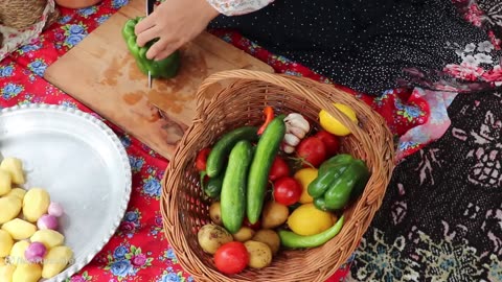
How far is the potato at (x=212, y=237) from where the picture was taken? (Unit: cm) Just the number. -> 128.9
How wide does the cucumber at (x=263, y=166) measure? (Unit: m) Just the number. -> 0.031
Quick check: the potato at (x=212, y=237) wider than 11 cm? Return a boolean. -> false
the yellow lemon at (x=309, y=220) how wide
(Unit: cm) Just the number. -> 4.8
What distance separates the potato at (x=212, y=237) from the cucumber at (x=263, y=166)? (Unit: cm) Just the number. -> 13.8
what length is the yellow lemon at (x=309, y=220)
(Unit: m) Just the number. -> 0.070
